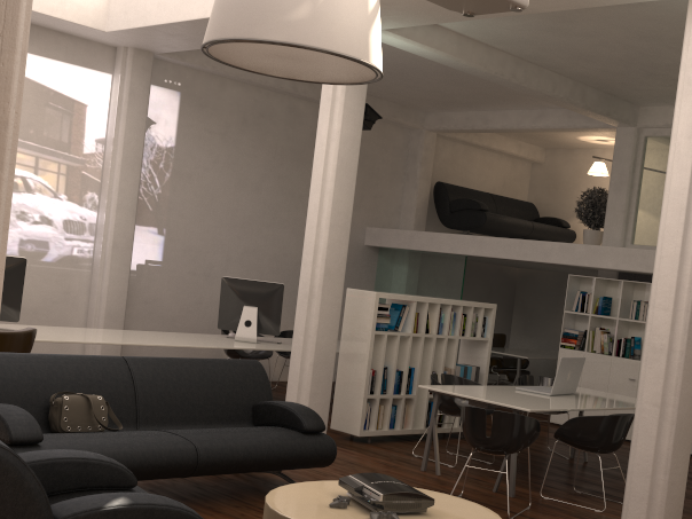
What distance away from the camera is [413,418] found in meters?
13.1

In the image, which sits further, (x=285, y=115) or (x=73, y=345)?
(x=285, y=115)

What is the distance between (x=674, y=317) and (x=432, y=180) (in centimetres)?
1229

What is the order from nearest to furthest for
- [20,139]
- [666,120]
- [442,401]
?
[442,401], [20,139], [666,120]

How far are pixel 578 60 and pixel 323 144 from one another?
13.2 ft

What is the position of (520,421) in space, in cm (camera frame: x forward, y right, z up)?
(938, 164, -152)

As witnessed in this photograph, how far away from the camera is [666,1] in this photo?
10569 mm

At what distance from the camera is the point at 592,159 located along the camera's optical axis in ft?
70.7

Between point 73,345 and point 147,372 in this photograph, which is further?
point 73,345

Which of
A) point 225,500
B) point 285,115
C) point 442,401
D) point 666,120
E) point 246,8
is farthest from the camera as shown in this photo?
point 285,115

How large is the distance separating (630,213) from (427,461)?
23.0 feet

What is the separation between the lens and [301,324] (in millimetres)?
12050

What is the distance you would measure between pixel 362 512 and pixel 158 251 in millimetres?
10472

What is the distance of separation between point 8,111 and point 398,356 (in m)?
9.09

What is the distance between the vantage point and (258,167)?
17.7 m

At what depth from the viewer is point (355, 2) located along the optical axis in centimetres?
748

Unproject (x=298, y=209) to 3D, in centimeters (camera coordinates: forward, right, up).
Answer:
(1830, -83, 89)

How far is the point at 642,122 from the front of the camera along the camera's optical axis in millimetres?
16240

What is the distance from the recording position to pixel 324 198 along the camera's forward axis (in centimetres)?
1205

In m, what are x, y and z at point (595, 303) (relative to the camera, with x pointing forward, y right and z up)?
(16.09, 4.01, -0.69)

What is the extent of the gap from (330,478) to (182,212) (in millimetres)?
7462

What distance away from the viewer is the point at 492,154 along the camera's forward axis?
2178cm

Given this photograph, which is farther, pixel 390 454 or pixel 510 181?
pixel 510 181
